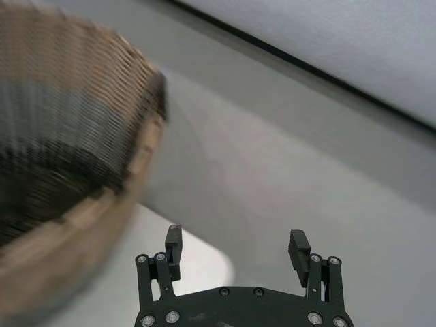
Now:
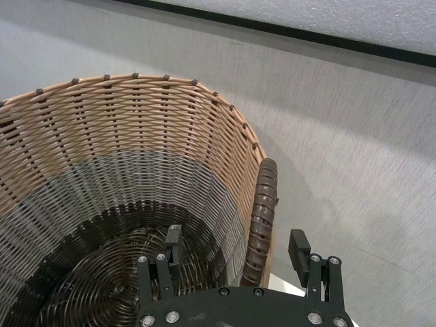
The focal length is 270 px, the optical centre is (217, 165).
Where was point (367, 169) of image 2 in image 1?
[245, 135]
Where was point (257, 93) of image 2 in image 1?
[171, 61]
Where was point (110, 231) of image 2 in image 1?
[10, 163]
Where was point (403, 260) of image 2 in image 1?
[265, 212]
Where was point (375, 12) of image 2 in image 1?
[254, 13]
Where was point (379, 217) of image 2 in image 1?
[251, 176]
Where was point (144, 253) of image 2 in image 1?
[44, 187]
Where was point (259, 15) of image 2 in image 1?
out of view
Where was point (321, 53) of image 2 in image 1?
[221, 36]
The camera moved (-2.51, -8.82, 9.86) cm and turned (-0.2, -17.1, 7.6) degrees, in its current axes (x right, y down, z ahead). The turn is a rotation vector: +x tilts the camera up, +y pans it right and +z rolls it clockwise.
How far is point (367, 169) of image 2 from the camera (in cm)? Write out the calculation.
Match in image 1: (245, 135)
Lens distortion: small
With the camera's turn undone = (245, 135) rotated by (0.2, 17.1, -7.6) degrees = (327, 122)
Shift in y = 122 − 169 = -47 px
Pixels from centre = 122 − 165 = -43 px
Depth = (focal length × move down − pixels from centre × move ahead) ÷ shift = (270 × (-8.82) − (-43) × 9.86) ÷ (-47) = (-2381.4 − (-423.98)) ÷ (-47) = -1957.42 ÷ (-47) = 41.6 cm
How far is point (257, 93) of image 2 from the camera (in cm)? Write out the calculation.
Match in image 1: (171, 61)
Lens distortion: small
With the camera's turn undone = (171, 61) rotated by (0.2, 17.1, -7.6) degrees = (239, 63)
Shift in y = 63 − 93 = -30 px
Pixels from centre = 63 − 165 = -102 px
Depth = (focal length × move down − pixels from centre × move ahead) ÷ shift = (270 × (-8.82) − (-102) × 9.86) ÷ (-30) = (-2381.4 − (-1005.72)) ÷ (-30) = -1375.68 ÷ (-30) = 45.9 cm
